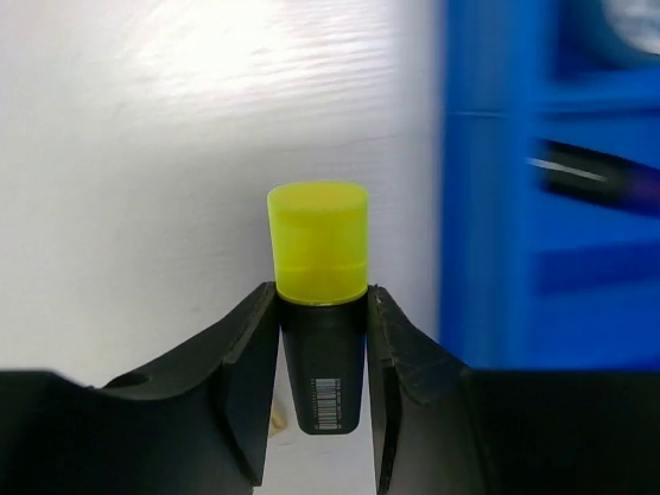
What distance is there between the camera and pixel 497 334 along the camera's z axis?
0.633ft

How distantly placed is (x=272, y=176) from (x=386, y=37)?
8.9 cm

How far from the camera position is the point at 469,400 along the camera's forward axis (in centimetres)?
4.1

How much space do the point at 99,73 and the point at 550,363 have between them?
299mm

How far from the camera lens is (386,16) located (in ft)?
0.737

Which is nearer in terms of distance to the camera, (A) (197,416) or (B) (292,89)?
(A) (197,416)

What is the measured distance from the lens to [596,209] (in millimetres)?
265

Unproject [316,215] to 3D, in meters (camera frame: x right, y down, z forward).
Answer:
(-0.004, -0.008, 0.121)

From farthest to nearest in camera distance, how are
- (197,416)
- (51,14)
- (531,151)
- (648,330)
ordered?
(648,330) > (51,14) > (531,151) > (197,416)

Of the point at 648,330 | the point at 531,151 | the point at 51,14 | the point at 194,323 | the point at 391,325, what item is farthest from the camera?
the point at 648,330

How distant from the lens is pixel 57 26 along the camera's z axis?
0.208m

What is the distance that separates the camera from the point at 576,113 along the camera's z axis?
0.247m

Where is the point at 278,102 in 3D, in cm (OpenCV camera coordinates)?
(-2.5, -7.1, 22.9)

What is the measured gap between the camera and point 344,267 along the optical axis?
0.130m

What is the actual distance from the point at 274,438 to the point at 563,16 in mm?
263

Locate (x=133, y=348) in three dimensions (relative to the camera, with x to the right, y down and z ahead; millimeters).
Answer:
(-107, 55, 255)

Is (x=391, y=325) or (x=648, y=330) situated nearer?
(x=391, y=325)

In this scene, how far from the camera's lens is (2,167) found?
0.221 meters

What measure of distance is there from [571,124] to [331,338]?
7.65 inches

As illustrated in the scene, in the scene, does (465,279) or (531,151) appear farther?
(465,279)

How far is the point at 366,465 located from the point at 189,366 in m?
0.250

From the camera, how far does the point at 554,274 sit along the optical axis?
27.3 centimetres

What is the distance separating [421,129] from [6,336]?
0.793 ft
